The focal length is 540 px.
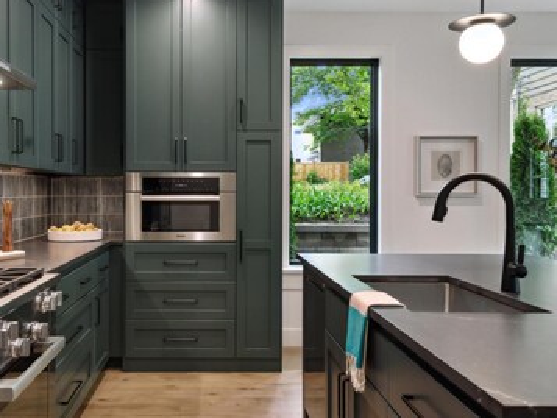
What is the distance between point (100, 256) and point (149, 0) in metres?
1.79

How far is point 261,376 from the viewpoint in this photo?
12.0ft

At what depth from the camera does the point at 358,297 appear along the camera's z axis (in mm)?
1656

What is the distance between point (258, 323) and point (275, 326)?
121 mm

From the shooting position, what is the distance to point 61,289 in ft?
7.78

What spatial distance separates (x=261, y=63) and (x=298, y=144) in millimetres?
1127

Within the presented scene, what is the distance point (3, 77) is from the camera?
1.97 metres

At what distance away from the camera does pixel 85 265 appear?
2.86 metres

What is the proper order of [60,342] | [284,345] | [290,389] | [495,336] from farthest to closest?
[284,345] > [290,389] > [60,342] > [495,336]

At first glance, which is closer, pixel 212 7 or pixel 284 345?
pixel 212 7

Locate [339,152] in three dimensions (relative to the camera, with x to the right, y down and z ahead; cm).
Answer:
(51, -50, 476)

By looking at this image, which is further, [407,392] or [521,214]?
[521,214]

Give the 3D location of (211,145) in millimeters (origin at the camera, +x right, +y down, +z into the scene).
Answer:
(-471, -438, 3677)

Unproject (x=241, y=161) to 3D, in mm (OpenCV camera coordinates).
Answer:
(-268, -330, 3708)

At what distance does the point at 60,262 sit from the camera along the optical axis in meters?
2.40

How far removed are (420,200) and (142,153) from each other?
94.4 inches

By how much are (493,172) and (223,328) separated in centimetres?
266

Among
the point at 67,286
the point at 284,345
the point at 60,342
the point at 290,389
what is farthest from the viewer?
the point at 284,345

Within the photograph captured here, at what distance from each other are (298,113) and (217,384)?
2.37m

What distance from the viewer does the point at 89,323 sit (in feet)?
9.90

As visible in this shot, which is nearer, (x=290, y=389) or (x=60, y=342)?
(x=60, y=342)

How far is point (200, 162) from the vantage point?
3.67m

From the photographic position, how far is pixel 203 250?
368cm
